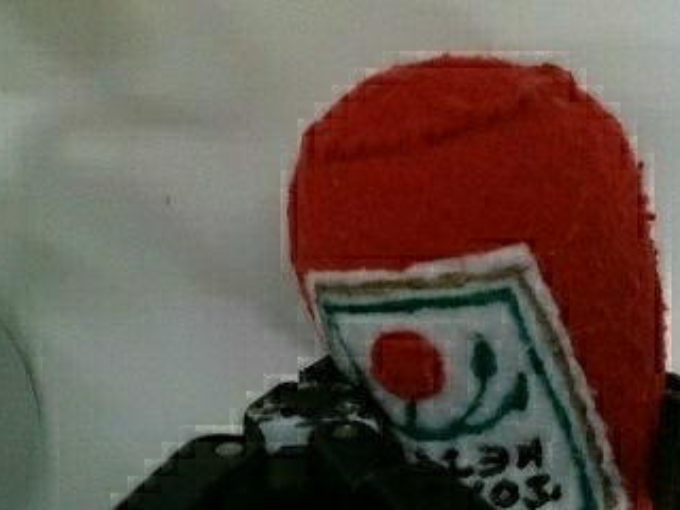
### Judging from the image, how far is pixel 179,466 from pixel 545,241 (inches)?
~2.7 in

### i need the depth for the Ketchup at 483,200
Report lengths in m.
The depth is 0.106 m.

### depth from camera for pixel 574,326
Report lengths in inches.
It's roughly 4.3 in from the lens.

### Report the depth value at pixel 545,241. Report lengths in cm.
It's about 10.6 cm away.

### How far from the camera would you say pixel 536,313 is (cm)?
That's 10.9 cm.

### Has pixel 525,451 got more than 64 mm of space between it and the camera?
yep

